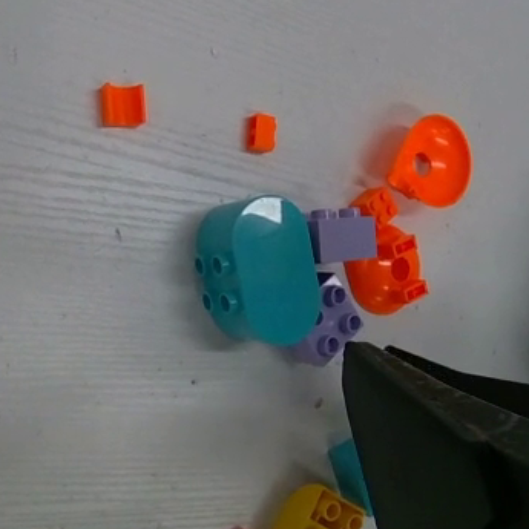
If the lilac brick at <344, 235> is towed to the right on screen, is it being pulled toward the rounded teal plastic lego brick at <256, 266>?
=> No.
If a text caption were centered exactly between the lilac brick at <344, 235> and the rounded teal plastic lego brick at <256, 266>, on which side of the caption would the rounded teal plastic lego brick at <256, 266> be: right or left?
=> Left.
